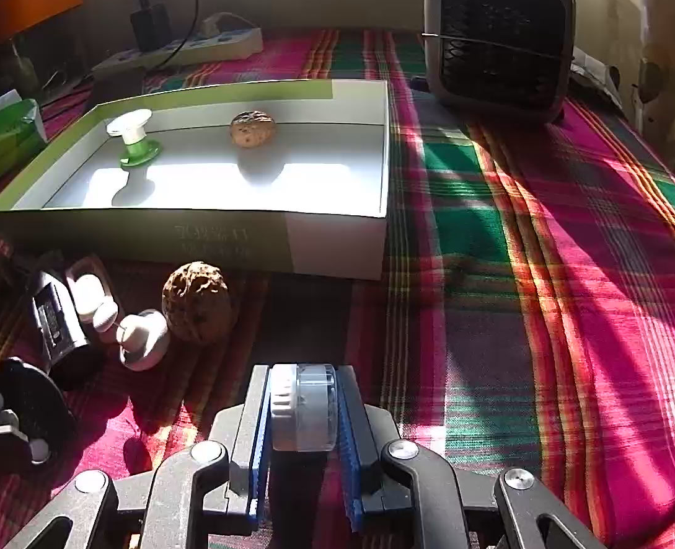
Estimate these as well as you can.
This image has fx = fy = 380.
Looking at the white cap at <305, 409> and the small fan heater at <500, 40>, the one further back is the small fan heater.
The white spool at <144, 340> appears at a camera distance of 12.9 cm.
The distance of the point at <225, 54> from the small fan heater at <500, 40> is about 33.1 cm.
